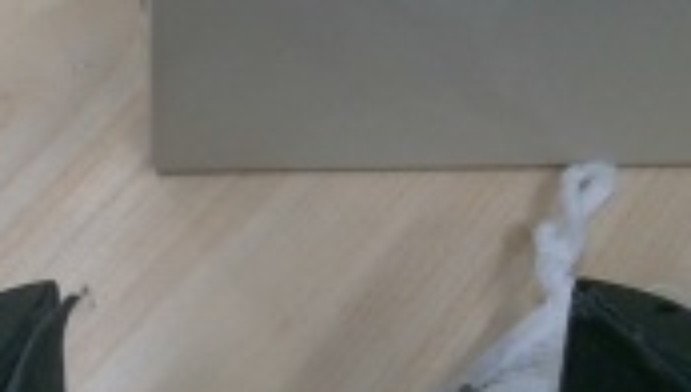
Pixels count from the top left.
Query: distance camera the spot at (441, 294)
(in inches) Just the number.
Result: 5.9
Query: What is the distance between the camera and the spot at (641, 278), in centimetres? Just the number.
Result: 15.9
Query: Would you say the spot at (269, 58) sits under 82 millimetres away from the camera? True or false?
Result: false
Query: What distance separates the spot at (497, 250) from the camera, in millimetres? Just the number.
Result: 157
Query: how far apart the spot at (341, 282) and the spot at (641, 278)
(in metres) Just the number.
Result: 0.054
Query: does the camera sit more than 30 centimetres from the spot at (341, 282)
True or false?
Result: false
